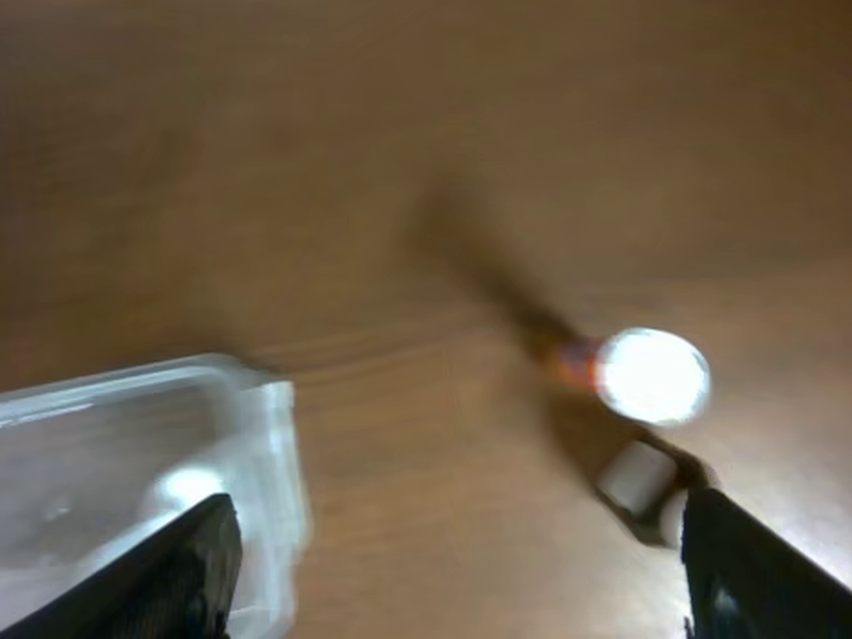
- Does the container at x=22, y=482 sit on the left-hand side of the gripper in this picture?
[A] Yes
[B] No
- [A] Yes
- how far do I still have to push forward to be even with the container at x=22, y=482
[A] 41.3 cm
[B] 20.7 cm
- [B] 20.7 cm
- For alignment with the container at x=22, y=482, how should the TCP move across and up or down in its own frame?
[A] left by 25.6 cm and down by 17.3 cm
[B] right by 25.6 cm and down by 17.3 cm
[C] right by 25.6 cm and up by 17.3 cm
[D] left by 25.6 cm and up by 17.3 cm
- [A] left by 25.6 cm and down by 17.3 cm
